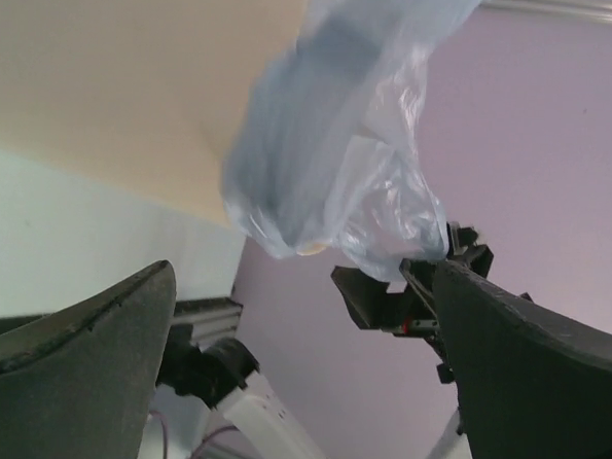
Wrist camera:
Question: Looking at this photo, what's the depth of the bag located at [339, 145]?
[1] 6.5 in
[2] 4.6 in
Answer: 1

Question: Should the TCP slide left or right to align with the bag located at [339, 145]?
[1] right
[2] left
Answer: 1

